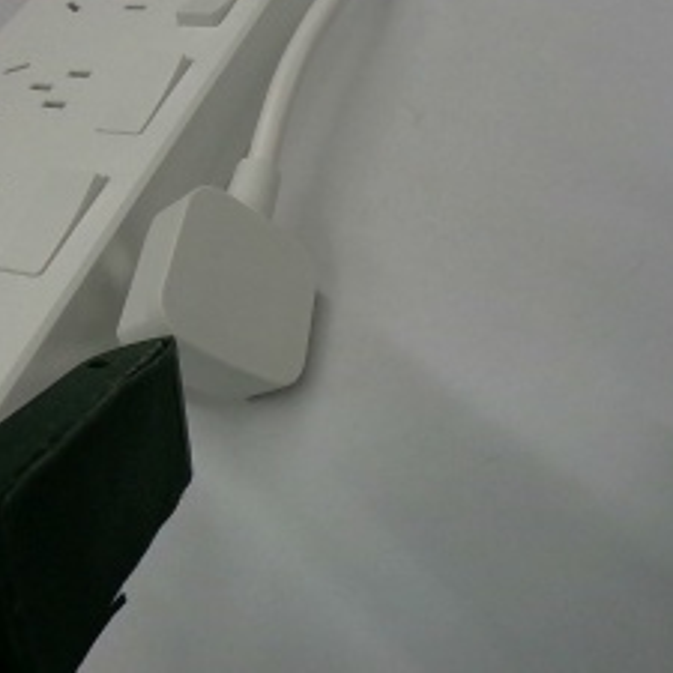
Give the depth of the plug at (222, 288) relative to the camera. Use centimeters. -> 12.7 cm
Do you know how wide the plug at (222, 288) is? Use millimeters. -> 36 mm
